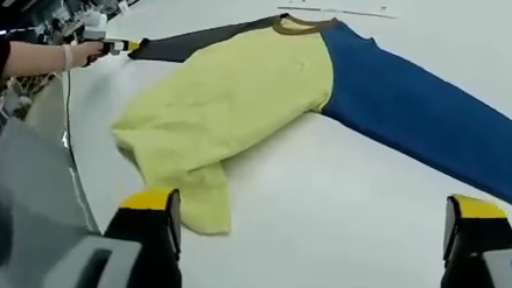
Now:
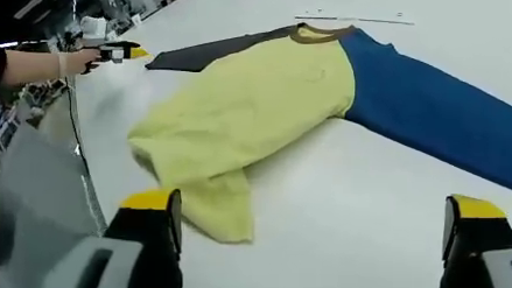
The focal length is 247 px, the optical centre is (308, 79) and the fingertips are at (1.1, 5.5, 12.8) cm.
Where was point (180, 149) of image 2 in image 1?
[161, 142]
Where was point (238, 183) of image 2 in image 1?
[216, 176]
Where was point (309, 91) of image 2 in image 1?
[288, 85]
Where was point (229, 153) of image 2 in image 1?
[208, 146]
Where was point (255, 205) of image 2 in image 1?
[232, 198]
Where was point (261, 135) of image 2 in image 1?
[241, 129]
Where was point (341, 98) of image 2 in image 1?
[318, 93]
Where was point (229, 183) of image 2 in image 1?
[206, 176]
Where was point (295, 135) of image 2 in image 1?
[272, 129]
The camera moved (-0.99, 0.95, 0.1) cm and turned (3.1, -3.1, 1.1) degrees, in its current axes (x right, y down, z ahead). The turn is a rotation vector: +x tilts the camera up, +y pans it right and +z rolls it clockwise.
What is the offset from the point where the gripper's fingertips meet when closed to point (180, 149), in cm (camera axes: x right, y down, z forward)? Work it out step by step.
In image 1: (161, 142)
Lens distortion: too large to triangulate
Depth ≈ 27.7 cm
Right of the camera ≈ -16.5 cm
Down from the camera ≈ 9.0 cm
From the fingertips = (right, down, depth) − fingertips = (-16.5, 9.0, 27.7) − (1.1, 5.5, 12.8) = (-17.6, 3.5, 14.9) cm
Is that point where the fingertips would close? no
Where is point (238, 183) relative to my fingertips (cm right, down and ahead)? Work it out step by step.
In image 1: (216, 176)
Lens distortion: too large to triangulate
Depth ≈ 22.1 cm
Right of the camera ≈ -6.9 cm
Down from the camera ≈ 10.2 cm
From the fingertips = (right, down, depth) − fingertips = (-6.9, 10.2, 22.1) − (1.1, 5.5, 12.8) = (-8.0, 4.7, 9.3) cm
Is that point where the fingertips would close? no
